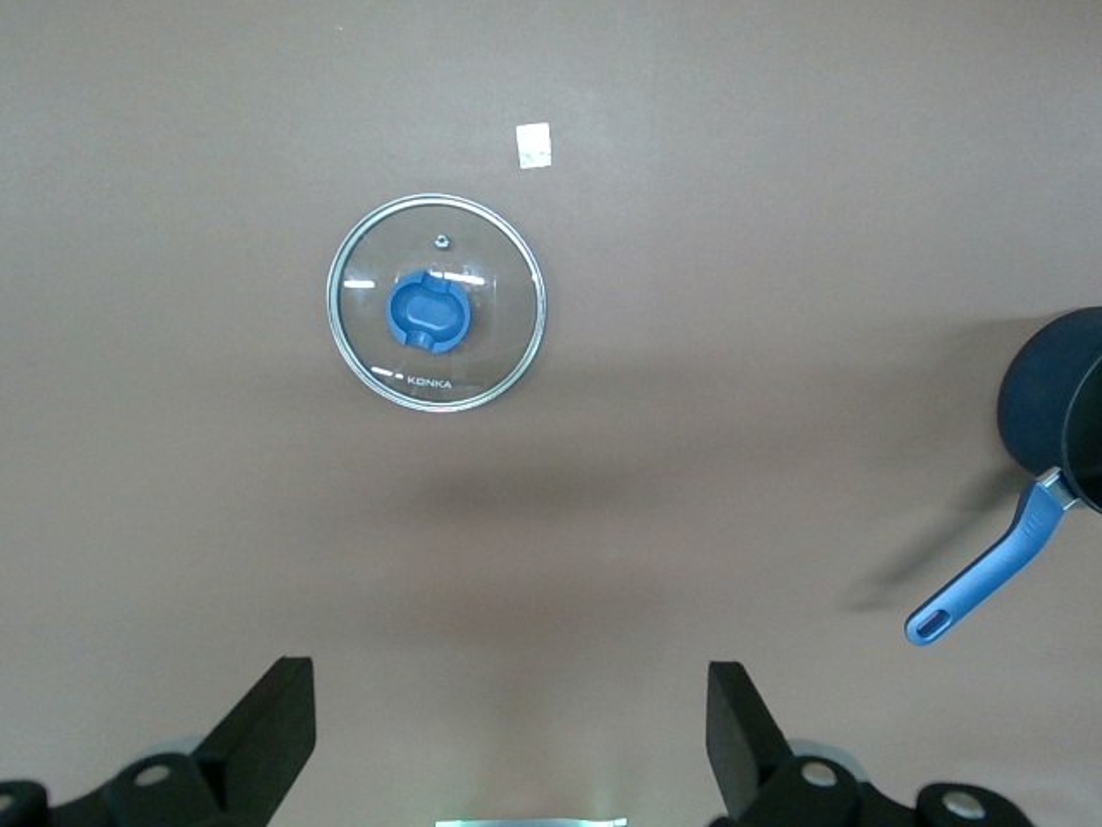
Looking through the camera, the blue knob at <426, 305> is about 49.7 cm away.
From the image, the width of the blue knob at <426, 305> is estimated at 6.3 cm.
